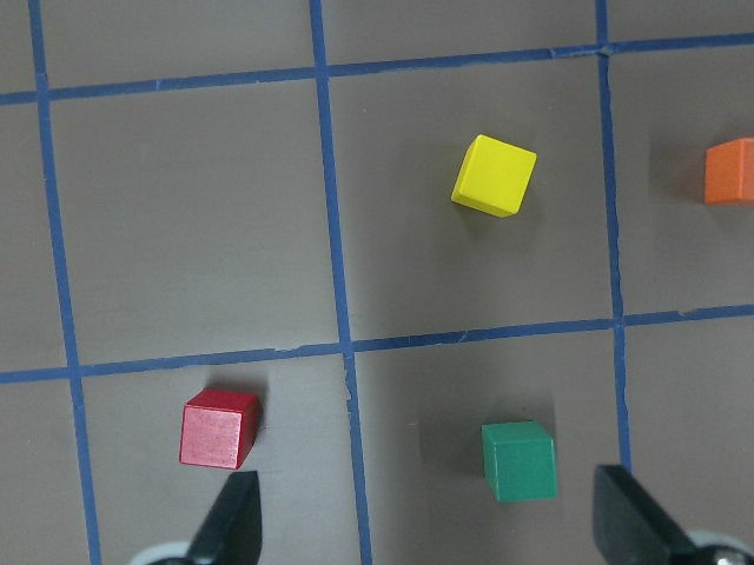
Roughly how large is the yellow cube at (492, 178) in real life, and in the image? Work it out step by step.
Actual span ≈ 5.6 cm
Endpoints: (482, 211), (505, 143)
Span in pixels = √((505 − 482)² + (211 − 143)²) = 72 px
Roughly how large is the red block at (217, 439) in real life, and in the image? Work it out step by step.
Actual span ≈ 6.4 cm
Endpoints: (215, 467), (223, 391)
Span in pixels = √((223 − 215)² + (467 − 391)²) = 76 px
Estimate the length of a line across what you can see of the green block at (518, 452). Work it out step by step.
Actual span ≈ 6.1 cm
Endpoints: (516, 423), (522, 499)
Span in pixels = √((522 − 516)² + (499 − 423)²) = 76 px
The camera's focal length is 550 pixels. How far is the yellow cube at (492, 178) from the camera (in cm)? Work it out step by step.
Depth = focal length × actual span / span in pixels = 550 × 5.6 / 72 = 42.8 cm
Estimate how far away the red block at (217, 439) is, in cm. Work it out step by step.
Depth = focal length × actual span / span in pixels = 550 × 6.4 / 76 = 46.3 cm
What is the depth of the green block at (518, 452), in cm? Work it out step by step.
Depth = focal length × actual span / span in pixels = 550 × 6.1 / 76 = 44.1 cm
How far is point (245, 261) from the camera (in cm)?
47.4
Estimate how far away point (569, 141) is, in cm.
47.3
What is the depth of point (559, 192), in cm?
47.5
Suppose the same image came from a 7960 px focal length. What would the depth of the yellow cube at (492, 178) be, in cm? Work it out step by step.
Depth = focal length × actual span / span in pixels = 7960 × 5.6 / 72 = 619.1 cm
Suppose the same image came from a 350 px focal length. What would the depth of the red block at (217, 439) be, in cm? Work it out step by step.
Depth = focal length × actual span / span in pixels = 350 × 6.4 / 76 = 29.5 cm
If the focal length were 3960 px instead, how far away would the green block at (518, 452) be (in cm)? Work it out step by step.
Depth = focal length × actual span / span in pixels = 3960 × 6.1 / 76 = 317.8 cm
